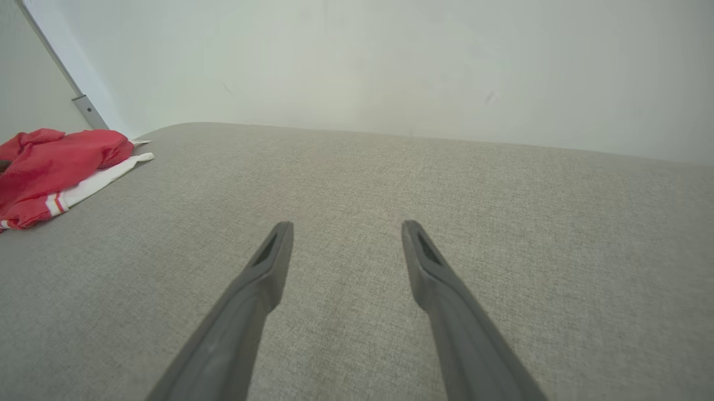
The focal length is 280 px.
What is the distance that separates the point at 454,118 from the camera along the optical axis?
42.9 cm

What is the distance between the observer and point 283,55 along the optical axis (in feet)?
1.642

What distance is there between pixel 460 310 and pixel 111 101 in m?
1.200

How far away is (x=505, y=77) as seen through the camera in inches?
14.39

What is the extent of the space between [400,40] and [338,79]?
127mm

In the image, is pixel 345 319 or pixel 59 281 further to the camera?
pixel 59 281

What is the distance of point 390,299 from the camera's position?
0.146 meters

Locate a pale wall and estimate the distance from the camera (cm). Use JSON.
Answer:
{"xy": [390, 67], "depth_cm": 42.7}

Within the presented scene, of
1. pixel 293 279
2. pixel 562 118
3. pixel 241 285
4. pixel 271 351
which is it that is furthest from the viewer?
pixel 562 118

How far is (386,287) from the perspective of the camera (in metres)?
0.153

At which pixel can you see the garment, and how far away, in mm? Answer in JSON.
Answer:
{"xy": [51, 162], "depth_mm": 308}

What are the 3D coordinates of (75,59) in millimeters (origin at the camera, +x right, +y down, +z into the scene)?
(-838, -424, 769)

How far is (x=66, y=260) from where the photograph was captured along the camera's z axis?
21.6cm

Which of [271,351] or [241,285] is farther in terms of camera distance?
[271,351]

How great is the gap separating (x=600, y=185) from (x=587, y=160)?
0.154 feet

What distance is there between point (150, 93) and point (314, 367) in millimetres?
916

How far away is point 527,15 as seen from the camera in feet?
1.039

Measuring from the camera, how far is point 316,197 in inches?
8.95

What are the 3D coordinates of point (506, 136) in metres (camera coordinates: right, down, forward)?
(0.230, -0.097, 0.408)
